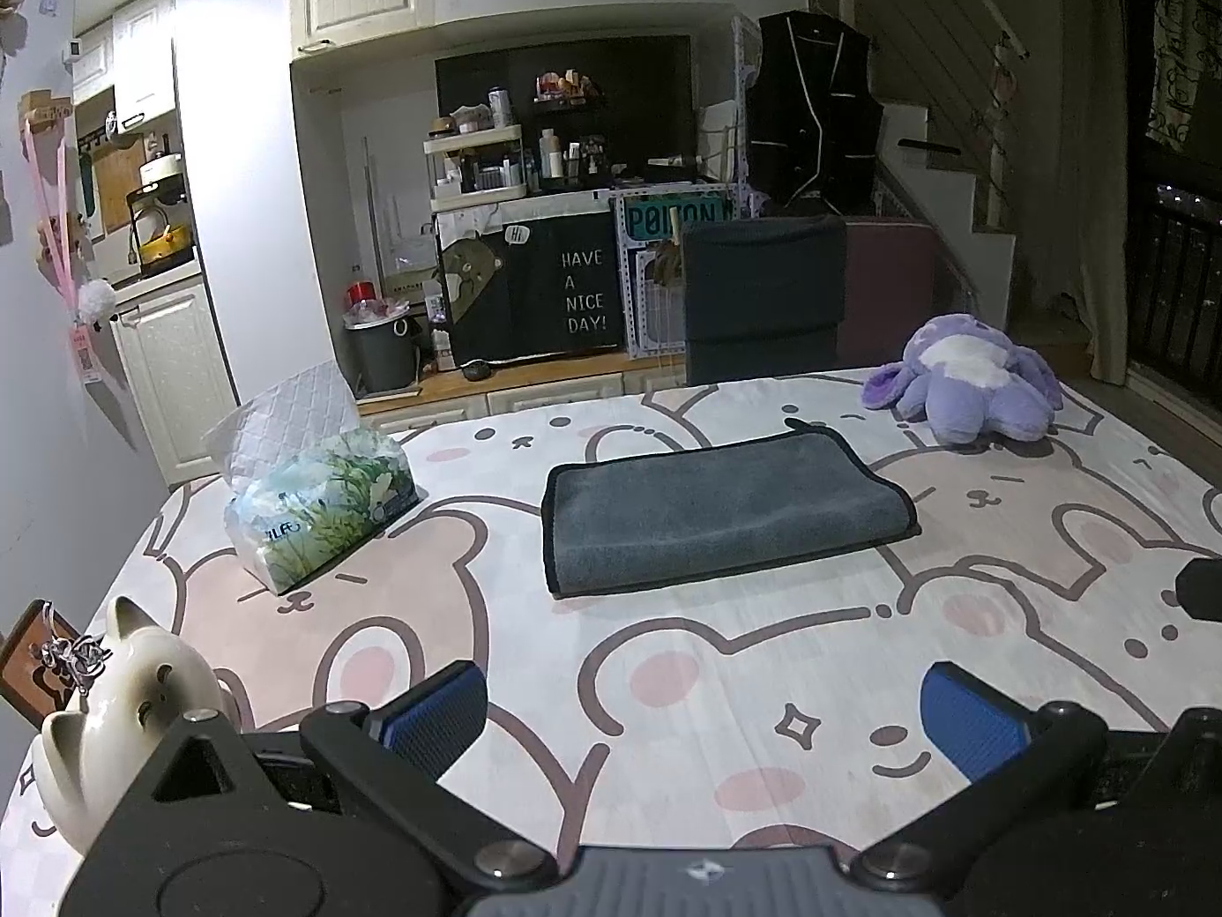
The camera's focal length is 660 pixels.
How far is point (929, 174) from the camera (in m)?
2.11
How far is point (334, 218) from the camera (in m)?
1.91
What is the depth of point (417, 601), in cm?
48.4
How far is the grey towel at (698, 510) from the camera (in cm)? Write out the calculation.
Physical size ≈ 30.5 cm
Opposite edges: (542, 540), (880, 476)
Apparent size = √((880 - 542)² + (540 - 476)²) = 344 px
Distance from the camera = focal length · physical size / apparent size = 660 · 30.5 / 344 = 58.5 cm
